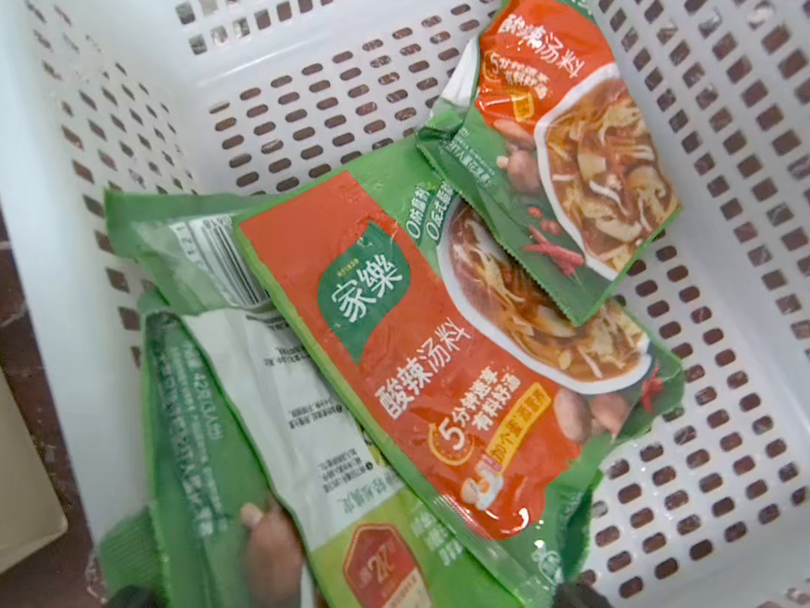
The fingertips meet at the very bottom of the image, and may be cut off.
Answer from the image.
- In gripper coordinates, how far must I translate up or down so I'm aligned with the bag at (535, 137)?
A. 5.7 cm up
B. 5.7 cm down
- A. 5.7 cm up
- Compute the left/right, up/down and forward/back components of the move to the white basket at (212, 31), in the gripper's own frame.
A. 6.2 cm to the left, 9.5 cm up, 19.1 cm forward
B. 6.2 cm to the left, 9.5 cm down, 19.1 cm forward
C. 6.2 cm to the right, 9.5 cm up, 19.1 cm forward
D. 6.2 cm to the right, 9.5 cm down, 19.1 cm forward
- A. 6.2 cm to the left, 9.5 cm up, 19.1 cm forward
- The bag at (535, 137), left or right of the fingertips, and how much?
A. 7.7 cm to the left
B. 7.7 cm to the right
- B. 7.7 cm to the right
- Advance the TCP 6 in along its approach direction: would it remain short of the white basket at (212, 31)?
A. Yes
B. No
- A. Yes
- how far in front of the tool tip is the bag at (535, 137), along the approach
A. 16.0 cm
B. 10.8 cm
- A. 16.0 cm
